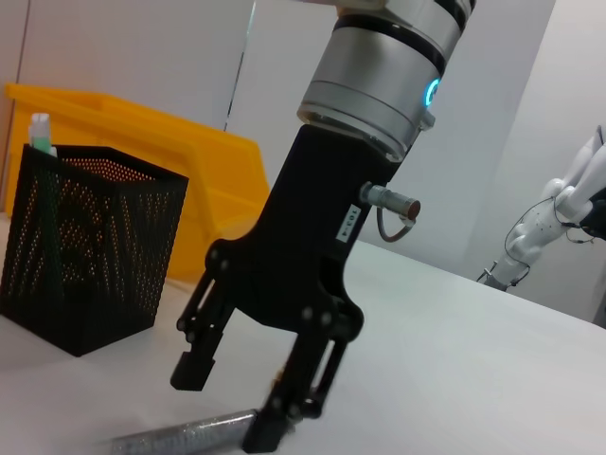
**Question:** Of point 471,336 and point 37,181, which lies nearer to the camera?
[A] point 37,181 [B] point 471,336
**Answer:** [A] point 37,181

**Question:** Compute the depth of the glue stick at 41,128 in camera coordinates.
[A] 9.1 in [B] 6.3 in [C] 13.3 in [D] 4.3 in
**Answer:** [C] 13.3 in

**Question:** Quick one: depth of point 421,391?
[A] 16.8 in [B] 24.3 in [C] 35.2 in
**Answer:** [A] 16.8 in

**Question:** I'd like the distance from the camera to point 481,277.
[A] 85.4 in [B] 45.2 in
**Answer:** [A] 85.4 in

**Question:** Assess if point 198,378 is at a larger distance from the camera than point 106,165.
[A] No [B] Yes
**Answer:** [A] No

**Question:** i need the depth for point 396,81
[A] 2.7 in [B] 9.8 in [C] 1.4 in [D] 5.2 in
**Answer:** [B] 9.8 in

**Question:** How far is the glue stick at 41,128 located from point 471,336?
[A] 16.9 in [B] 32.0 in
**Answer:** [A] 16.9 in

